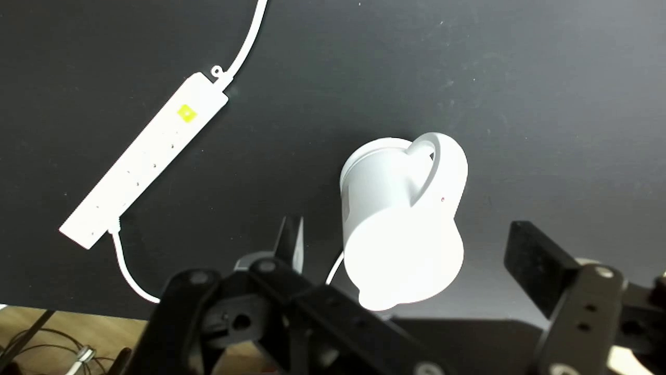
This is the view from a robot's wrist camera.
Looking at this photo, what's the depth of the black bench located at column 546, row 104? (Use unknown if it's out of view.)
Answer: 19.4 in
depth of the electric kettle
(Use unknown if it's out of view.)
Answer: 16.7 in
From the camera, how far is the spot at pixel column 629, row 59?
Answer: 18.2 in
